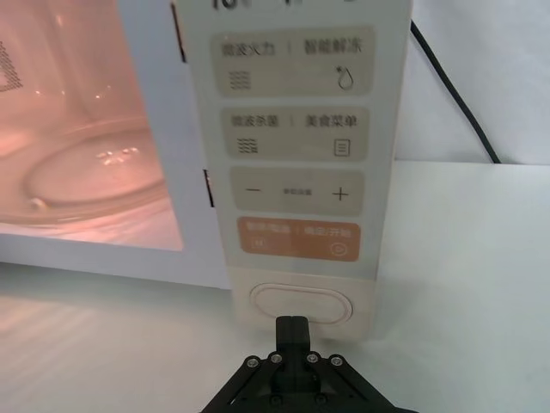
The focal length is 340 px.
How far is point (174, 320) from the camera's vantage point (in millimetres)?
236

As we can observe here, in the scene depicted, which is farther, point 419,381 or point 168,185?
point 419,381

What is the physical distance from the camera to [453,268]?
264 millimetres

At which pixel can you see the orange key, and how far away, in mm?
[297,241], 163 mm

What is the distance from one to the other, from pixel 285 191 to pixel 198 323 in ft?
0.436

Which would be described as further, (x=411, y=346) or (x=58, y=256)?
(x=58, y=256)

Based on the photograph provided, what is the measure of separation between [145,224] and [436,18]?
342mm

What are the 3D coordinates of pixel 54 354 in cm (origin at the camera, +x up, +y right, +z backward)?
(-9.6, -14.5, -22.1)

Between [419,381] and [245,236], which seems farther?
[419,381]

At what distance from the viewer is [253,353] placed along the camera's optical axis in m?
0.212

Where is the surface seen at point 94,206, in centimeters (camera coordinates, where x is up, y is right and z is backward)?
(0.1, -14.5, -27.2)

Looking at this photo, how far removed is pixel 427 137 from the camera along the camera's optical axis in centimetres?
41.3

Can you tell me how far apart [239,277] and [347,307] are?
61 mm

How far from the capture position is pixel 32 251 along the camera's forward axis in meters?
0.252

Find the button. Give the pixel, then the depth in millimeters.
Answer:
(299, 303), 187 millimeters

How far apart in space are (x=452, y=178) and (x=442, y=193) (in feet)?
0.125

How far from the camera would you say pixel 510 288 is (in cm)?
24.3

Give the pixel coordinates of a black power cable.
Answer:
(456, 95)

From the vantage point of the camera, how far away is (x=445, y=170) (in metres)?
0.396

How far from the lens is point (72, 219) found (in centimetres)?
26.0
